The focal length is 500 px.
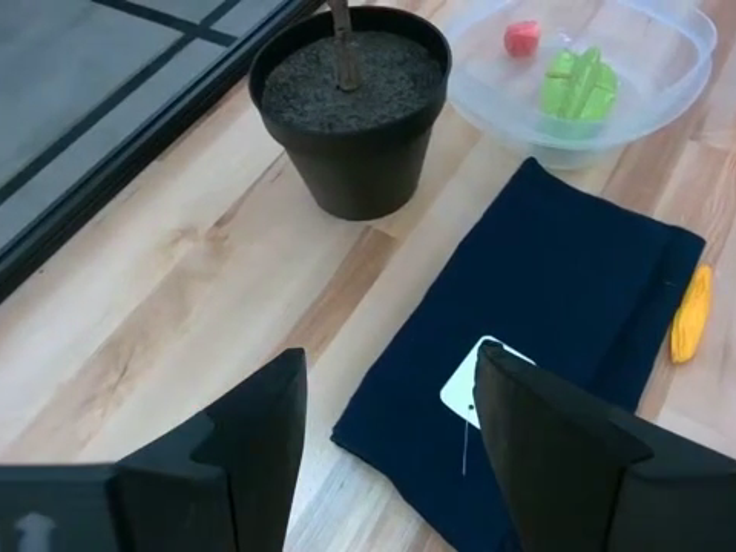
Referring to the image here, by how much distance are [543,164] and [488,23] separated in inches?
6.10

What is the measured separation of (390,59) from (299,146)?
9.1cm

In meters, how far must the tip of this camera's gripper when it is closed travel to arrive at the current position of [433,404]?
0.169

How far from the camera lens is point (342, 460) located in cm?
27.0

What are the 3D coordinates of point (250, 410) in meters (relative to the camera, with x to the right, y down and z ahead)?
(-0.018, 0.020, 0.073)

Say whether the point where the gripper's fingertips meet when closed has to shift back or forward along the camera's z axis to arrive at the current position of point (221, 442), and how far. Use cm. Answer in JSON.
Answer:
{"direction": "back", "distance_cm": 4.7}

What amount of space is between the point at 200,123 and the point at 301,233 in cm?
16.3

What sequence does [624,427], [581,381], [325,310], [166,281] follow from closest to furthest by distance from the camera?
[624,427] < [581,381] < [325,310] < [166,281]

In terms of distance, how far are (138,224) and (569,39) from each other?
1.299ft

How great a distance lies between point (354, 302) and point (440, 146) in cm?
14.9

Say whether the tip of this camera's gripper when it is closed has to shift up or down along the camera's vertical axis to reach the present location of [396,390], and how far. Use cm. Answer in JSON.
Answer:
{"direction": "down", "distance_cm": 4.3}

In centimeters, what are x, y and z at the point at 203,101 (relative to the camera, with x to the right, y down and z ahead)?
(-14.7, -15.4, 43.4)

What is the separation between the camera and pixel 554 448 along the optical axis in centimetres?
7.4

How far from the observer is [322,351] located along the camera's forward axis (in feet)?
1.001

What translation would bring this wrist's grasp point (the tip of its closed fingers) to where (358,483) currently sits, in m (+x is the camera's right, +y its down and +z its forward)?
(-0.009, 0.090, 0.153)

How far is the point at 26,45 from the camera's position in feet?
7.069

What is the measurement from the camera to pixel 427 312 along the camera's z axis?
0.305 m

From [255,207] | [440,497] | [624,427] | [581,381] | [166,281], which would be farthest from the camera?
[255,207]

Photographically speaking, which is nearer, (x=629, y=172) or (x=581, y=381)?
(x=581, y=381)

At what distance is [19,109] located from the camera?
1.910 meters

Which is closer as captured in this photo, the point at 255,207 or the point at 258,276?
the point at 258,276

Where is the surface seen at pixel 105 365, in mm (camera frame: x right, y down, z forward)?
(-171, 58, 312)

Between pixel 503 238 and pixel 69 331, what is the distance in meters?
0.299

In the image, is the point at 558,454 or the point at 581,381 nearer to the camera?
the point at 558,454

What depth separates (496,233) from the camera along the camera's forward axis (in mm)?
328

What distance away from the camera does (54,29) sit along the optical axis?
2206mm

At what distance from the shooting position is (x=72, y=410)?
298mm
